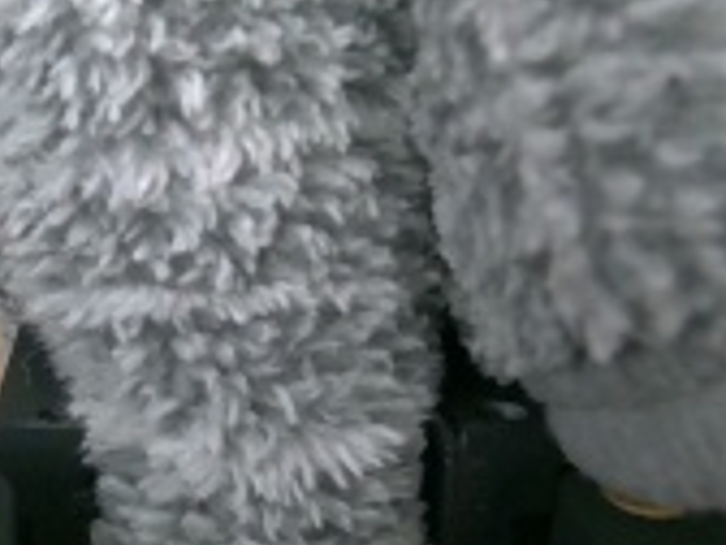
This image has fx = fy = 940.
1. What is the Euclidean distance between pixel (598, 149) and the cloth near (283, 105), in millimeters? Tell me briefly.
The distance from pixel (598, 149) to the cloth near (283, 105) is 22 mm.
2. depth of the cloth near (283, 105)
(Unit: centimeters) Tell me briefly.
The distance between the lens and the cloth near (283, 105) is 7.0 cm.
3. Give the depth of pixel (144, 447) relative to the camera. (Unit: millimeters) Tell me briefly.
The estimated depth of pixel (144, 447) from the camera is 73 mm.
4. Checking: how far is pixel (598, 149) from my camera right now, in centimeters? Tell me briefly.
Pixel (598, 149) sits 6.5 cm from the camera.
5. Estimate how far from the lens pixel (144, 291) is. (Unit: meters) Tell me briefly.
The camera is separated from pixel (144, 291) by 0.071 m.
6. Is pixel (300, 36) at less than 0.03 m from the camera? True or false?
false
